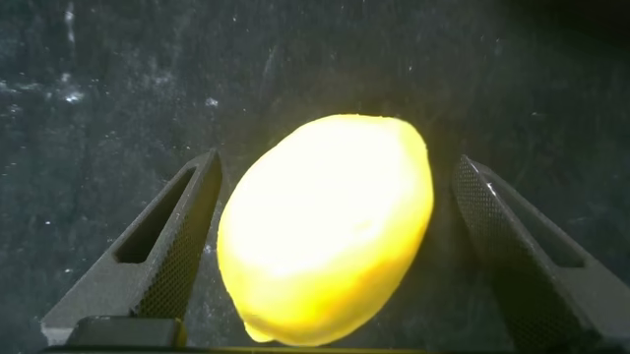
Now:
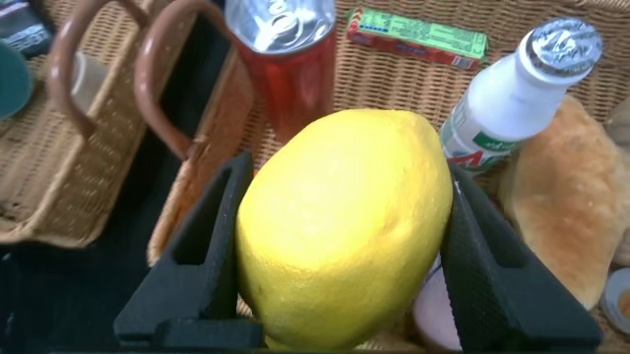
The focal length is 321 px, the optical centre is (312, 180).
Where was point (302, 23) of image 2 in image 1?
out of view
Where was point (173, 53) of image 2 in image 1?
out of view
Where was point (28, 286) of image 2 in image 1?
out of view
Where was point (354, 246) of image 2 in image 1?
moved
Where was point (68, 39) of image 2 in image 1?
out of view
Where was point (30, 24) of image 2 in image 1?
out of view
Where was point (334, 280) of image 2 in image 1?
moved
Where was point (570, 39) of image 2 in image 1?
out of view
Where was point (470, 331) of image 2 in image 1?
on the gripper
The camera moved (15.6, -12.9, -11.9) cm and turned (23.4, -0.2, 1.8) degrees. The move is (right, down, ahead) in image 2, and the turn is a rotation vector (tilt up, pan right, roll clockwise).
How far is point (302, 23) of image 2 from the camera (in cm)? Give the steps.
Same point in image 1: out of view, so can't triangulate
Depth ≈ 15.8 cm
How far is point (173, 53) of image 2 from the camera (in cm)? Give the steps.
Same point in image 1: out of view, so can't triangulate
Depth ≈ 33.6 cm
